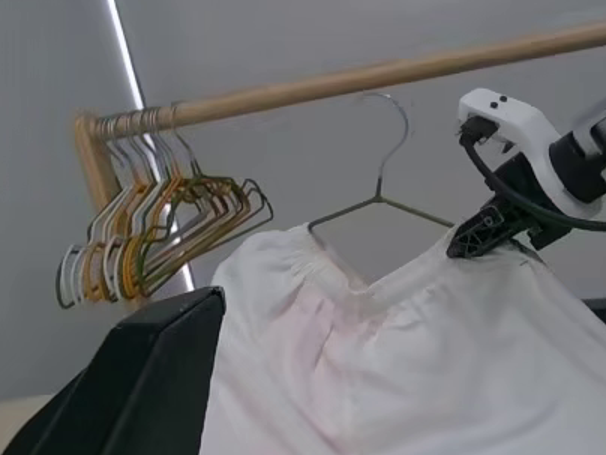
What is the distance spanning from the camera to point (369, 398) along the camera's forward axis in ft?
1.521

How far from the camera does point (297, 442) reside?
1.490ft

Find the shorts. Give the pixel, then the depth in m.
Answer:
(440,410), 0.444 m

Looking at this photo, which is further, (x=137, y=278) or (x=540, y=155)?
(x=137, y=278)

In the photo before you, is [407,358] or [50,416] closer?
[50,416]

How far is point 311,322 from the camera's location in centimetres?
49.6

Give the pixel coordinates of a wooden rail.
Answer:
(452, 60)

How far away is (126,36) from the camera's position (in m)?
1.151

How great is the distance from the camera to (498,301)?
454 millimetres

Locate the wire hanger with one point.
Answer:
(378,197)

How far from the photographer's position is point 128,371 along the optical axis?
7.1cm

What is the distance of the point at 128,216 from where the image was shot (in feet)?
2.418

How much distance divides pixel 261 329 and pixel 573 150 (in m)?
0.276

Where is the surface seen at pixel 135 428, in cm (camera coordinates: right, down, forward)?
(-1.9, 2.3, 6.6)

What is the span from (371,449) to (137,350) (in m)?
0.407

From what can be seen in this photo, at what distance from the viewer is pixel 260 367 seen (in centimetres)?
47.8

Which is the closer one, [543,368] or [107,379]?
[107,379]

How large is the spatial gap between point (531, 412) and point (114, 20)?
105.9 centimetres

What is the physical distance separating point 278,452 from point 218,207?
1.462 feet

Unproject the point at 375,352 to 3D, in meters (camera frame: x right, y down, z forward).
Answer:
(0.059, 0.102, 0.477)
